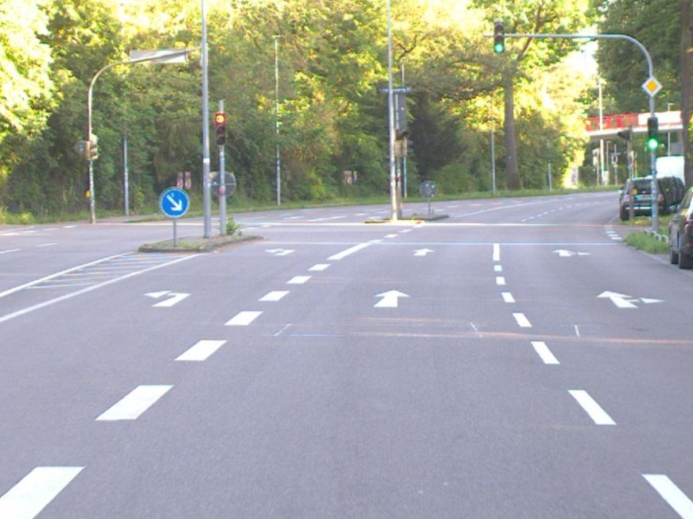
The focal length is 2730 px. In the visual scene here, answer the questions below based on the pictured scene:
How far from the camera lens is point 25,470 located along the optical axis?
1453cm

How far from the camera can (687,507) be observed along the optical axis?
13099 millimetres

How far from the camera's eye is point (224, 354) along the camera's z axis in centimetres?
2449

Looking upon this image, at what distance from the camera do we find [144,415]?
18.0 metres

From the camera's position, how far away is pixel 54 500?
43.3 feet
